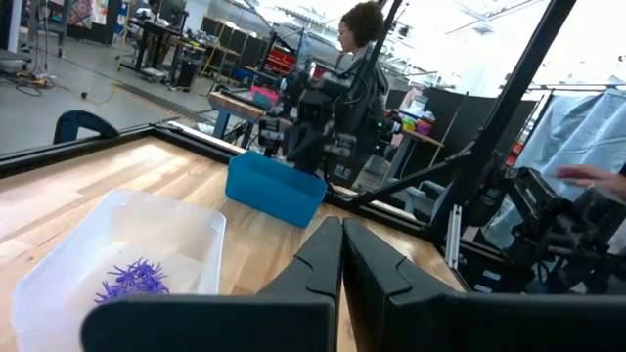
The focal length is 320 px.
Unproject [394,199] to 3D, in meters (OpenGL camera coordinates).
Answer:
(0.517, -0.138, -2.058)

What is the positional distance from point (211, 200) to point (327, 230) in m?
0.496

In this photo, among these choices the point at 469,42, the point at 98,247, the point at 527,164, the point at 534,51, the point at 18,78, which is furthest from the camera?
the point at 469,42

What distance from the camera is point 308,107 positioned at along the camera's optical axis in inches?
22.46

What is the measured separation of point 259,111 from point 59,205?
141.2 cm

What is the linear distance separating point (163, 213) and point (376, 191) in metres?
0.514

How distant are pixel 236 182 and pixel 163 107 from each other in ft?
13.633

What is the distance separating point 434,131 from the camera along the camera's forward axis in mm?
4195

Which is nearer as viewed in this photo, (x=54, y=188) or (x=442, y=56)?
(x=54, y=188)

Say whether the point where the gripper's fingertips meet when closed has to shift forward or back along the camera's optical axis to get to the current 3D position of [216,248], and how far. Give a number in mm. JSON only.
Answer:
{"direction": "forward", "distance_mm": 238}

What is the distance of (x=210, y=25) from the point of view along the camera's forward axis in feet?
16.121

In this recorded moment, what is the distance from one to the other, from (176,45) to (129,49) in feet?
3.470

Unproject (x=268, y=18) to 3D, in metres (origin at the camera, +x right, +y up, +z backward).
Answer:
(-0.691, 2.390, -4.693)

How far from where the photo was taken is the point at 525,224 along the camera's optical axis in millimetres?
785

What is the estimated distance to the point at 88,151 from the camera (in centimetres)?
53.3

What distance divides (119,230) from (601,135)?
2.771m

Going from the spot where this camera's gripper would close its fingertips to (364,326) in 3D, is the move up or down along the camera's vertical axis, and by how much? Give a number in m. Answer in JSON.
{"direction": "down", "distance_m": 0.017}

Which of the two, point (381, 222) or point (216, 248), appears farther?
point (381, 222)

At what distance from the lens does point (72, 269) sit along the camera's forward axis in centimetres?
27.7

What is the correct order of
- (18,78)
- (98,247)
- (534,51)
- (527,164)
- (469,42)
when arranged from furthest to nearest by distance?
(469,42)
(18,78)
(527,164)
(534,51)
(98,247)

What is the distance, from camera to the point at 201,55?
5090 mm

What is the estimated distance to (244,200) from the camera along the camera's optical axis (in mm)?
587

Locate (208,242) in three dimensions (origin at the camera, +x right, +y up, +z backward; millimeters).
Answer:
(-131, -78, -390)

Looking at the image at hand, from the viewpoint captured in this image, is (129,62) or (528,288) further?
(129,62)

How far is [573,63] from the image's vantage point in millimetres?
3257

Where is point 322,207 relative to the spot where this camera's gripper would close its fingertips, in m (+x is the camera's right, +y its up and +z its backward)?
(0.007, -0.048, -0.622)

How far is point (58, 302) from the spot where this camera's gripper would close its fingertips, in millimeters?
284
